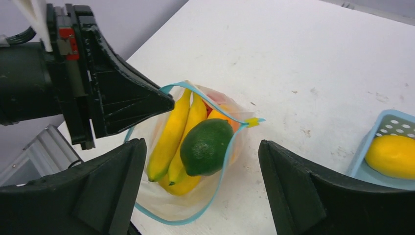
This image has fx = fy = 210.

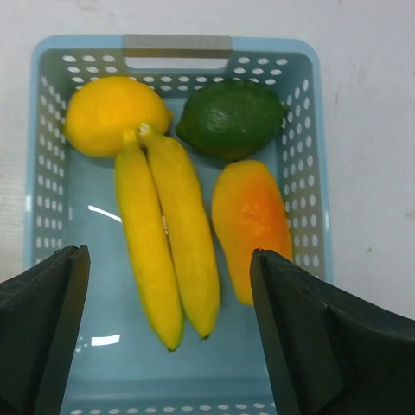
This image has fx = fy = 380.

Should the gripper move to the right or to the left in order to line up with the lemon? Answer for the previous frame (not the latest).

right

